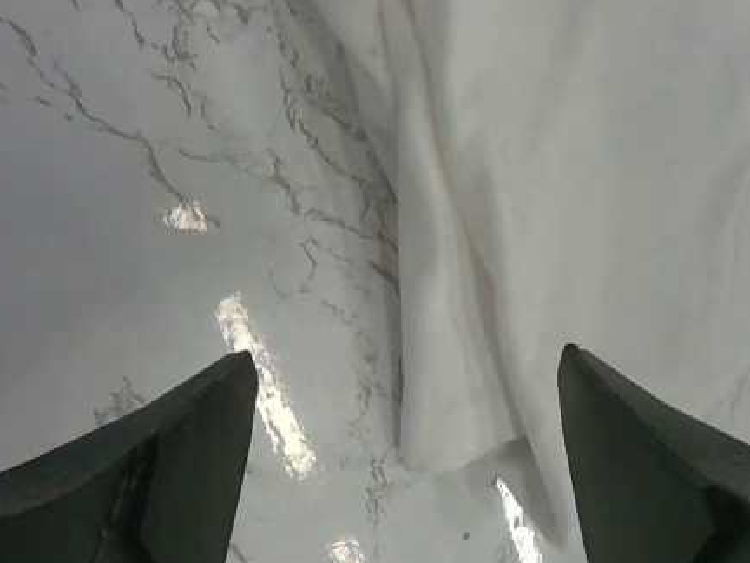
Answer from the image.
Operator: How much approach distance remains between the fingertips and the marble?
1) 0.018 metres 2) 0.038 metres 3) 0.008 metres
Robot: 2
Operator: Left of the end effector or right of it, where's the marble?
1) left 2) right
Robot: 1
